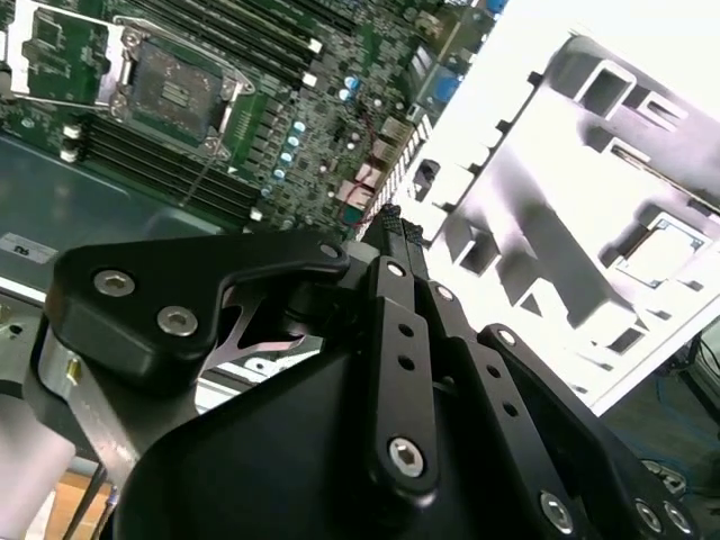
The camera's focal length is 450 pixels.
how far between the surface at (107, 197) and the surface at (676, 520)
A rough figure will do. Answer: approx. 0.38 metres
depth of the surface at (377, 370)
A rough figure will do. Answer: approx. 0.08 metres
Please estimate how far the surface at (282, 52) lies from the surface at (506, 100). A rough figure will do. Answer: approx. 0.17 metres
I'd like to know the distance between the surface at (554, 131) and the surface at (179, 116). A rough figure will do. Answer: approx. 0.29 metres
